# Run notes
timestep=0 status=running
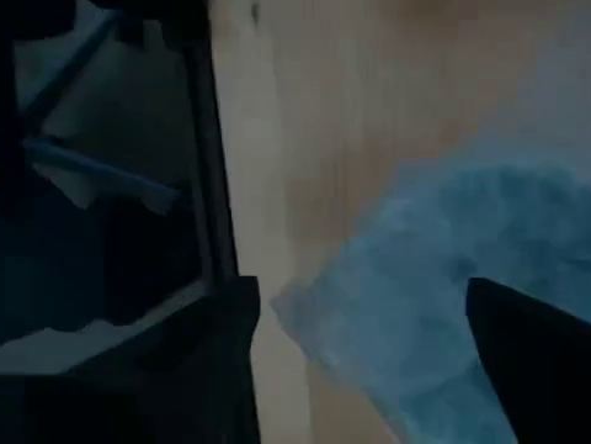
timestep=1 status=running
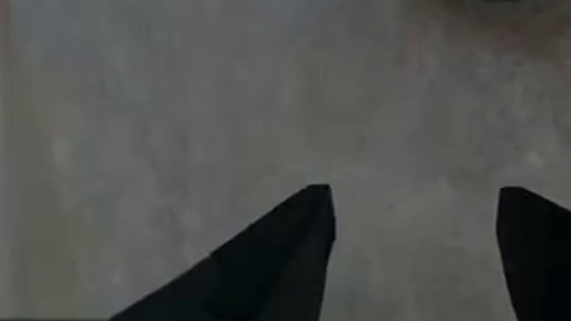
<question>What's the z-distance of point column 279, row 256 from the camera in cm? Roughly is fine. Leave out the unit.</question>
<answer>7</answer>
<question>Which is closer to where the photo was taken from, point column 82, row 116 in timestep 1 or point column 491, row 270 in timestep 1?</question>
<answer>point column 491, row 270 in timestep 1</answer>
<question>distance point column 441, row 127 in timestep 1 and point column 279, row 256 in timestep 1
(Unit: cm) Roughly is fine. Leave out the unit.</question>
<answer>11</answer>
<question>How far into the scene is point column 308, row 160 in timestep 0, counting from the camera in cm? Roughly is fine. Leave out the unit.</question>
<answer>21</answer>
